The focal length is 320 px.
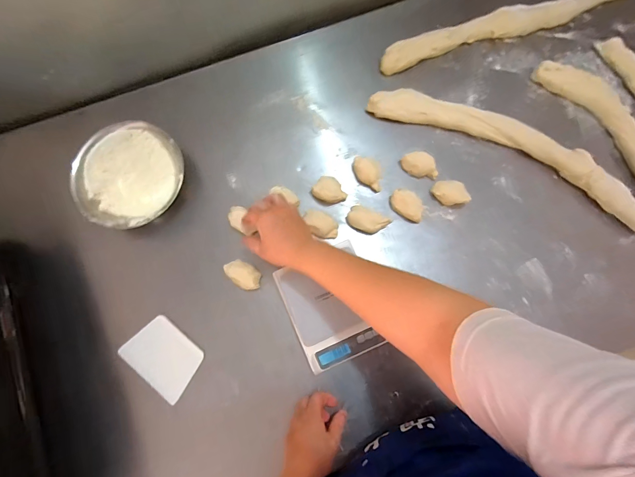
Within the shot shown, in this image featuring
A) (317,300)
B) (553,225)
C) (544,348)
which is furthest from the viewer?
(553,225)

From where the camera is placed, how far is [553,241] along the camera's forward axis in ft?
1.929

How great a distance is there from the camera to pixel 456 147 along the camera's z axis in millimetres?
627

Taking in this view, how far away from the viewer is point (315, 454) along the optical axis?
0.417m

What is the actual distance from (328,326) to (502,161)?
17.51 inches

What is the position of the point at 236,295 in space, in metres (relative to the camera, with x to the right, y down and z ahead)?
(-0.148, 0.104, 0.587)

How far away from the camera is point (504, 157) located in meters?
0.604

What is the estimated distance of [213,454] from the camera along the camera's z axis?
0.511 m

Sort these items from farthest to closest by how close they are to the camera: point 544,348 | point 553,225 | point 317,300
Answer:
point 553,225
point 317,300
point 544,348

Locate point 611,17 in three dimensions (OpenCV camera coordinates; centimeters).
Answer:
(62.5, -46.9, 68.3)

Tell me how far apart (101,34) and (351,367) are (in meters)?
0.778

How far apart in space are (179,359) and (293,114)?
1.634 ft

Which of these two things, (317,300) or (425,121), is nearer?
(317,300)

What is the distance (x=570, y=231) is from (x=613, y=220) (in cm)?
8.8

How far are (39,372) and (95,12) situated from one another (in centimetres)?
65.7

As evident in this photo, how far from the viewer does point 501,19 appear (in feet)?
2.131

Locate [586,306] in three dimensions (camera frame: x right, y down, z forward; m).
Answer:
(0.476, 0.121, 0.570)

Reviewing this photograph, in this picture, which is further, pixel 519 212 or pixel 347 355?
pixel 519 212

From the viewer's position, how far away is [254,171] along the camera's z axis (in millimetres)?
607

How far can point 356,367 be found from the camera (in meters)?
0.550

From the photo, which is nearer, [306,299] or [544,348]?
[544,348]

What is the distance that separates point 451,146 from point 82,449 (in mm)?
866

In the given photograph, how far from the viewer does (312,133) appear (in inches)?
24.88
